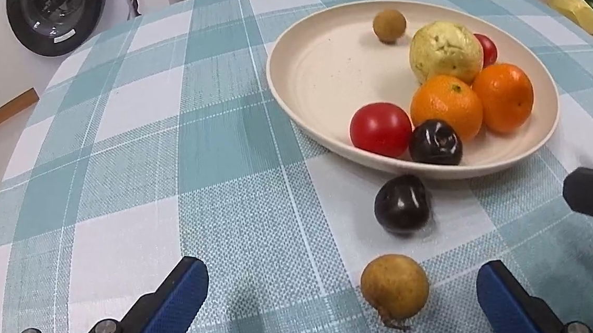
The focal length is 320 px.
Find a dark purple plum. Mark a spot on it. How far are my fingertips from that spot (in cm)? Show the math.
Where the fingertips would meet: at (341, 250), depth ~ 13.1 cm
Dark purple plum: at (401, 204), depth ~ 16.5 cm
Ahead = object depth - fingertip depth = 16.5 - 13.1 = 3.4 cm
Right of the fingertips ~ 3.1 cm
Down from the fingertips ~ -1.5 cm
Straight-line distance = sqrt(ahead**2 + right**2 + down**2) = sqrt(3.4**2 + 3.1**2 + (-1.5)**2) = 4.8 cm
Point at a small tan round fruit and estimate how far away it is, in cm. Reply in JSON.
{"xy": [395, 291], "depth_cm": 12.8}
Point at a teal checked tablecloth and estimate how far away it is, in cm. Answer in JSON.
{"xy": [152, 163], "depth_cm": 21.0}
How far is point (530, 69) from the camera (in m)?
0.251
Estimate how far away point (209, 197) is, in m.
0.191
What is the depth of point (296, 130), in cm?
23.0
